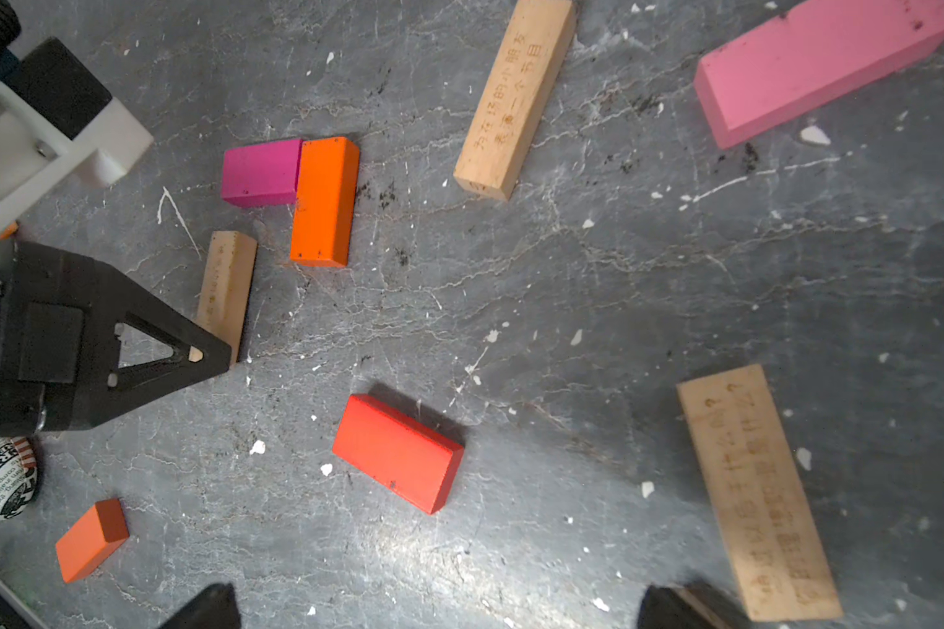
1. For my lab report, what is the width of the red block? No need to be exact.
approx. 0.03 m
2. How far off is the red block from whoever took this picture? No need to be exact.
approx. 0.19 m
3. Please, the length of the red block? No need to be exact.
approx. 0.06 m
